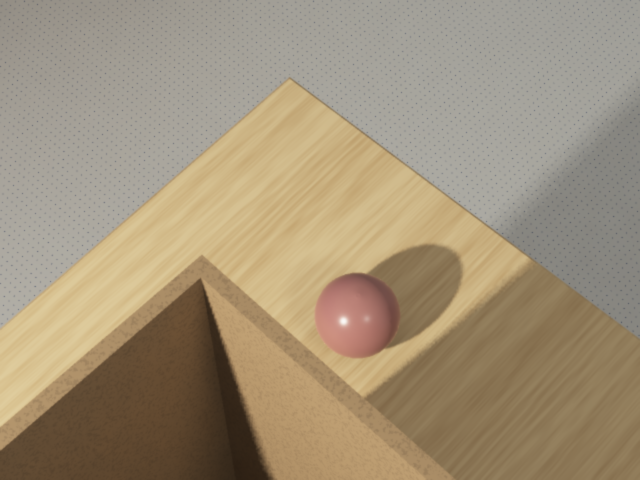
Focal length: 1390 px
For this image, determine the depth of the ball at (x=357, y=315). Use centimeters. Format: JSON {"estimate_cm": 62.3}
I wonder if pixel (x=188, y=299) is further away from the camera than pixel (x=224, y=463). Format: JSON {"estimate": false}
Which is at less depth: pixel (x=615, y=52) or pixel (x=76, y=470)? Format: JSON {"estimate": "pixel (x=76, y=470)"}
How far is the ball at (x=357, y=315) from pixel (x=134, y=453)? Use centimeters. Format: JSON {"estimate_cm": 17.2}
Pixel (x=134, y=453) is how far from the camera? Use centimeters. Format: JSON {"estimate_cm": 47.6}
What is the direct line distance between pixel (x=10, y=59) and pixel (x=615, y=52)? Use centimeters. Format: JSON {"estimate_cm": 77.0}
